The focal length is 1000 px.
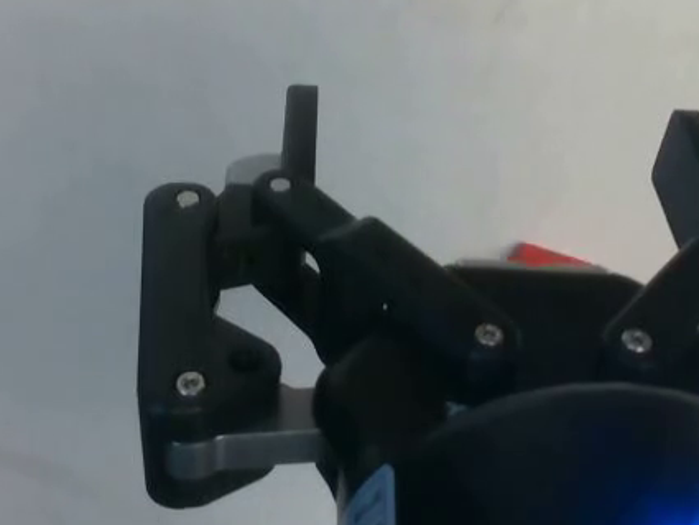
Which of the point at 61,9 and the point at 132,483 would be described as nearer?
the point at 61,9

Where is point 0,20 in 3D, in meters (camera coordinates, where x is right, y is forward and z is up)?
(-0.143, 0.418, 0.100)

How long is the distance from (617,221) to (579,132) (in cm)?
5.4

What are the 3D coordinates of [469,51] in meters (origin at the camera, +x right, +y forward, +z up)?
(0.050, 0.419, 0.088)

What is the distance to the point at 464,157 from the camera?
0.452 meters

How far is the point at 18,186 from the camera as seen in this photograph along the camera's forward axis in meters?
0.471

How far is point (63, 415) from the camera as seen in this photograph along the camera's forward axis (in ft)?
1.870

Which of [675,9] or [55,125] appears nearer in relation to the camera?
[675,9]

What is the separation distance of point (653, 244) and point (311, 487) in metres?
0.256

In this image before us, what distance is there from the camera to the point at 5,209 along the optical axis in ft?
1.572

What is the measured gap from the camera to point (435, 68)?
42.4 centimetres

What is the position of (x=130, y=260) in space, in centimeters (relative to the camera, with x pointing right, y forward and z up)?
(-10.8, 49.6, 0.1)

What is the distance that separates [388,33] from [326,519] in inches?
13.00

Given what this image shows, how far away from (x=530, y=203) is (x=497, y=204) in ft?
0.050

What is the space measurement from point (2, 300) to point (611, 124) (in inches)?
12.28

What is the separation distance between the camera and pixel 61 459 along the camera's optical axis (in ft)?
1.949

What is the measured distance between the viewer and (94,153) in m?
0.457

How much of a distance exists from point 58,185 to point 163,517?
9.88 inches

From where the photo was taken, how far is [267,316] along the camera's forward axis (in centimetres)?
51.7

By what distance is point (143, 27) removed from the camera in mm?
417

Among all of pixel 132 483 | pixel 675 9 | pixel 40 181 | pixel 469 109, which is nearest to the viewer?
pixel 675 9

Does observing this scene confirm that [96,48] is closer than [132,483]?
Yes

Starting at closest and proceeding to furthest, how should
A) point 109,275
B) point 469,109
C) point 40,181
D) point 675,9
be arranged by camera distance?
point 675,9 → point 469,109 → point 40,181 → point 109,275
